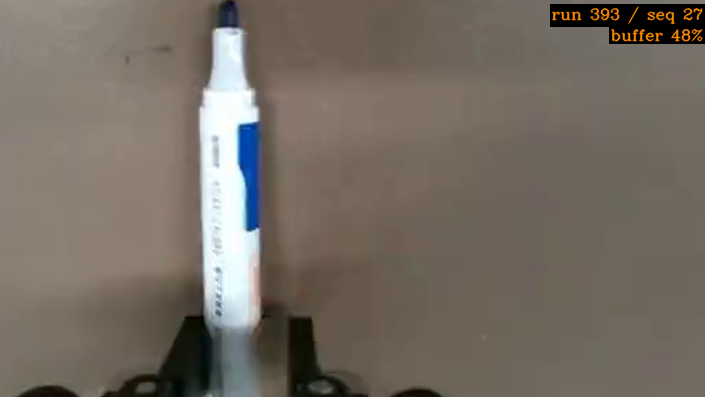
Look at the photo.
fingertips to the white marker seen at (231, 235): left: 0.1 in, up: 1.5 in and back: 0.7 in
